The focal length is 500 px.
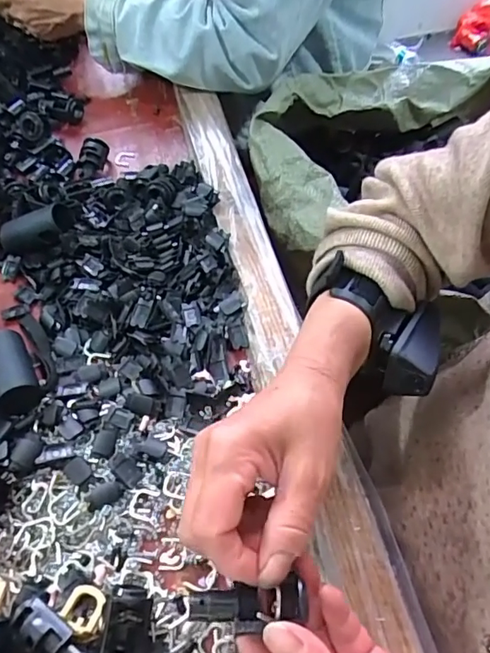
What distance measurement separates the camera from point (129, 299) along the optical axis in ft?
1.30

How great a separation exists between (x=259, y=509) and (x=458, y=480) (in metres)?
0.13

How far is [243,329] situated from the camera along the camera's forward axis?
15.72 inches

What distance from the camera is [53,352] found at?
0.40m

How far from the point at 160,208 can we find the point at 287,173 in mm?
137

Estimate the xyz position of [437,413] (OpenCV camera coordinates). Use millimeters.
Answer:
(136, 62, 355)

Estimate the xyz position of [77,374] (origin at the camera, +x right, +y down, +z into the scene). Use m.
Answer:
(-0.128, 0.037, 0.381)

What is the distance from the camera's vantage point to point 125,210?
1.509ft

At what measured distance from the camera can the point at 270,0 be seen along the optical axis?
1.585 ft

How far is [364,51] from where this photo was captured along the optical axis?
684 mm

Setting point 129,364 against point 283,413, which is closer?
point 283,413

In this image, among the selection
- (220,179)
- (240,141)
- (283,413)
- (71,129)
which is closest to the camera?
(283,413)

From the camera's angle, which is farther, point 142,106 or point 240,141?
point 240,141

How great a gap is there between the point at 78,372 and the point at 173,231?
14.7 centimetres

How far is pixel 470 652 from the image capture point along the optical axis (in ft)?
0.91

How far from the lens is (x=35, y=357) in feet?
1.30

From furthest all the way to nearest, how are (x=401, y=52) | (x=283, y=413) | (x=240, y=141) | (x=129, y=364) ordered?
(x=401, y=52) → (x=240, y=141) → (x=129, y=364) → (x=283, y=413)

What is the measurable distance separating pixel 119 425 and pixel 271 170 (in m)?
0.30

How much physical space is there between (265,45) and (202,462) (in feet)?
1.49

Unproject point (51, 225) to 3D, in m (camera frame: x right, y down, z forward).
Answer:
(-0.165, -0.086, 0.425)

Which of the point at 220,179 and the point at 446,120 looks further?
the point at 446,120

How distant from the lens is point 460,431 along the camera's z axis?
0.32 metres

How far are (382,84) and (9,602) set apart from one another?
675 millimetres
